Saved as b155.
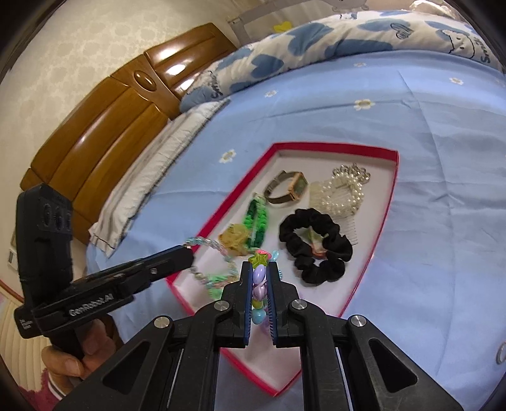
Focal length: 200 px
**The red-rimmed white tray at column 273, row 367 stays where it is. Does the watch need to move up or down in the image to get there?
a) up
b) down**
b

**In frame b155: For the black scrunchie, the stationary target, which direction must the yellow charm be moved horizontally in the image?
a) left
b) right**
b

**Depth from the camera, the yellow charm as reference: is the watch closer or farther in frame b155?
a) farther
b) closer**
a

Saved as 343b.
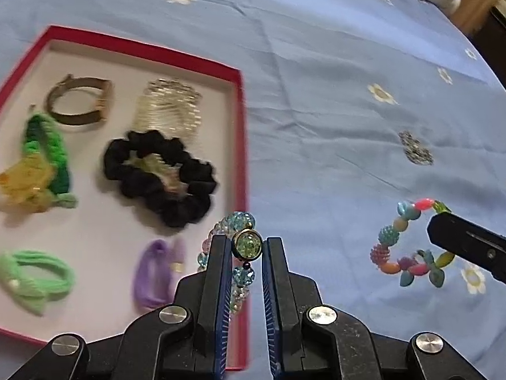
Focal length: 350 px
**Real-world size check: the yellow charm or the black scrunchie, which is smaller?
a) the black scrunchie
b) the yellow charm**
b

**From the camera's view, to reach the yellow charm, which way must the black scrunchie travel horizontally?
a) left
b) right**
a

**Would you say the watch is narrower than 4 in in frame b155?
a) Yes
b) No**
a

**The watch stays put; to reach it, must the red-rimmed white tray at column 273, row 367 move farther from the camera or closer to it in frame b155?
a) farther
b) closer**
a

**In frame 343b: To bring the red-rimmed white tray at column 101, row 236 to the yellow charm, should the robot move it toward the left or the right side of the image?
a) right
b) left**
b

